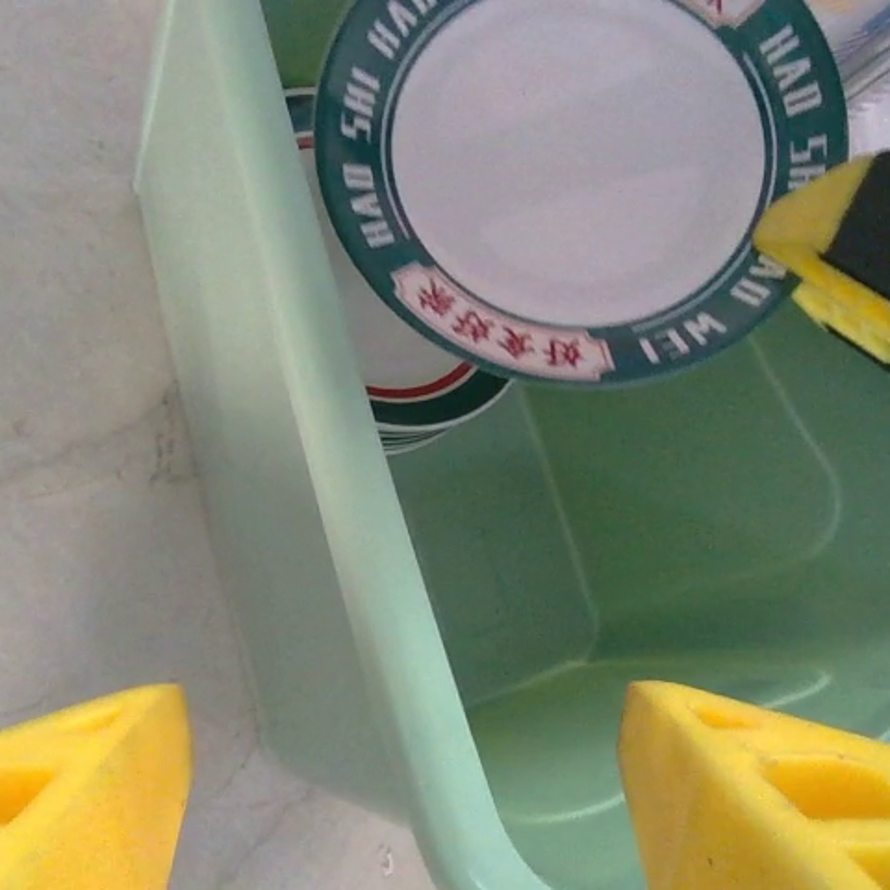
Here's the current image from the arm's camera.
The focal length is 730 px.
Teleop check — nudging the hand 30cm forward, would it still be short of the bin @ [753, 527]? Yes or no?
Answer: no
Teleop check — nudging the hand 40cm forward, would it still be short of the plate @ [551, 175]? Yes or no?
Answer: no
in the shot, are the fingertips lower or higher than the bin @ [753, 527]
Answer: In the shot, the fingertips appear lower than the bin @ [753, 527].
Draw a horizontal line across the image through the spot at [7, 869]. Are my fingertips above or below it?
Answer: In the image, the fingertips are above the spot at [7, 869].
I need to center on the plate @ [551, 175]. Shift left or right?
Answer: Easy: right.
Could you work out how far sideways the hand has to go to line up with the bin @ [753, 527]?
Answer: I'd say 6.4in right.
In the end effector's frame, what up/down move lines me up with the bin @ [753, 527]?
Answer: The up/down offset of the bin @ [753, 527] from the tool axis, in the gripper frame, is 4.2in down.
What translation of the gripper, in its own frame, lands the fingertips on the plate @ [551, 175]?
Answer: Move the gripper 2.1in right, 1.8in up and 8.1in forward.
